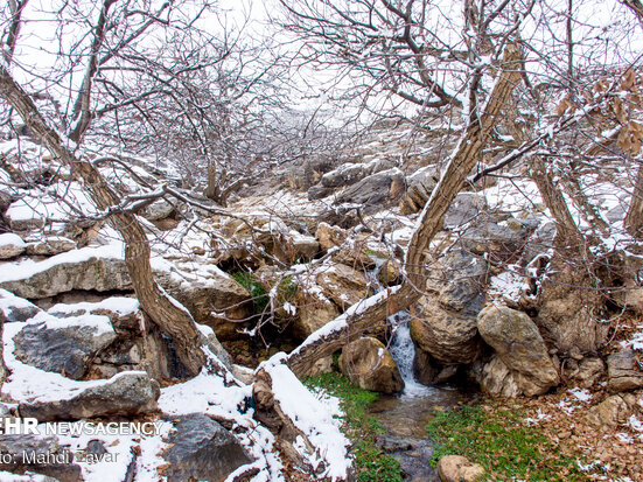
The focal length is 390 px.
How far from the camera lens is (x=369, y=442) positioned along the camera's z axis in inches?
186

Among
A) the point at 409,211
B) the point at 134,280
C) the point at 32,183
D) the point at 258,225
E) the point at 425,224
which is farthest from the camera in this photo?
the point at 409,211

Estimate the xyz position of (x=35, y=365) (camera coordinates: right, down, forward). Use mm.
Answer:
(-2723, 1188, 3563)

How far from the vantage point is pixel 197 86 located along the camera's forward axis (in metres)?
4.15

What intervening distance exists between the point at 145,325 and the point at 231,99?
9.12 feet

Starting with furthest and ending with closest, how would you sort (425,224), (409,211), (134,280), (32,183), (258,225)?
(409,211)
(258,225)
(134,280)
(425,224)
(32,183)

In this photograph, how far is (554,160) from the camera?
320 centimetres

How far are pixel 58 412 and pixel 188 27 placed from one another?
12.0ft

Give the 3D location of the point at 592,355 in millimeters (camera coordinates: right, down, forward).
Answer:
(3658, 1548, 5384)

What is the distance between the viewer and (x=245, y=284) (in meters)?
7.30

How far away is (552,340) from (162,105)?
19.9 ft

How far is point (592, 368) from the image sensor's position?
5284 mm

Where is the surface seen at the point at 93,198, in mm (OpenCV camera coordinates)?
(-2123, -392, 3512)

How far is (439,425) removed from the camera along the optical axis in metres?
5.12

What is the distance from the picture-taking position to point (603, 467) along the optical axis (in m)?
4.04

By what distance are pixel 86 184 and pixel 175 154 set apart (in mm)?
2510

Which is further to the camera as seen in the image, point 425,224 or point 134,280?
point 134,280

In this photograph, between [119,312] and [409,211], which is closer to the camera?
[119,312]

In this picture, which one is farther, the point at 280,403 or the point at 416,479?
the point at 416,479

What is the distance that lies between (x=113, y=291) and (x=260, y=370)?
9.70 ft

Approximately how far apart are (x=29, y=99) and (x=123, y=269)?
2818mm

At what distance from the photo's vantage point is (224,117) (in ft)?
14.7

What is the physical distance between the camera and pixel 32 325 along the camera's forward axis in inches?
152
